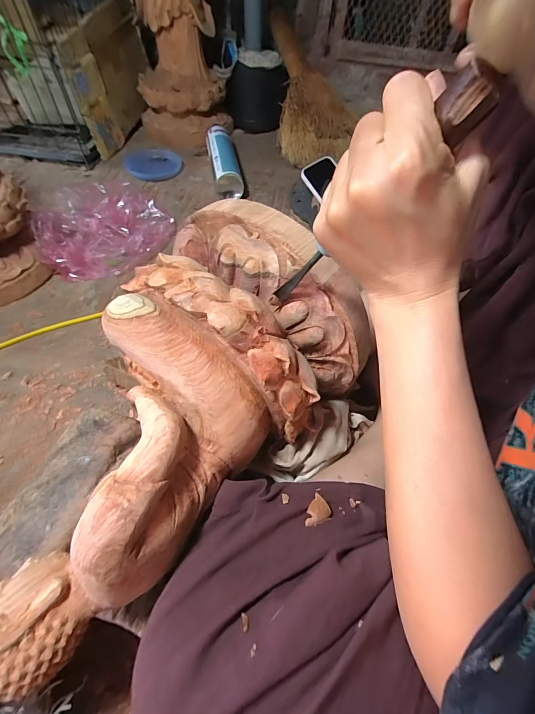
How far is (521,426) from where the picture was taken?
0.837 feet

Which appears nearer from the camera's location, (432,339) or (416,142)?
(416,142)

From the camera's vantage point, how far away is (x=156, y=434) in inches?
8.80

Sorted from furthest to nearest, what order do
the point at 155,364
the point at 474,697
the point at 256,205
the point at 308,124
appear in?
1. the point at 308,124
2. the point at 256,205
3. the point at 155,364
4. the point at 474,697

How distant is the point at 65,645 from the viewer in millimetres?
213

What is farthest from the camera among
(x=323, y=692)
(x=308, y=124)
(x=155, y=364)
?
(x=308, y=124)

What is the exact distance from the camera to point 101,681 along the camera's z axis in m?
0.29

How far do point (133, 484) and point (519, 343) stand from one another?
380mm

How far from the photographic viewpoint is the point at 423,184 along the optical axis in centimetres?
14.5

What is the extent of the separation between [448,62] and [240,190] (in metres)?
0.80

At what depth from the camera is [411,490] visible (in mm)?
174

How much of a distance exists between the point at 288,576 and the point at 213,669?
0.06 meters

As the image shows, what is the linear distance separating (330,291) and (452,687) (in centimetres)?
23.9

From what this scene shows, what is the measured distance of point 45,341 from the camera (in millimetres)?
510

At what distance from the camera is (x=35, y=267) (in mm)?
561

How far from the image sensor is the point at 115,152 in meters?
0.86

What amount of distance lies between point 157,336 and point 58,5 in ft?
4.13

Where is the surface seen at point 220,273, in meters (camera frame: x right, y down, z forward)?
(-0.044, -0.078, 0.302)

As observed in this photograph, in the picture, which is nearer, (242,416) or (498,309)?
(242,416)

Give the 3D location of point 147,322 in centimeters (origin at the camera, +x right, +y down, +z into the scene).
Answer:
(-9.2, -2.7, 24.7)

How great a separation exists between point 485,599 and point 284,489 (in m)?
0.14

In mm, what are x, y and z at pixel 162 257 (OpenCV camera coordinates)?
(-89, -84, 274)

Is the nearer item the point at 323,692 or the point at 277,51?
the point at 323,692
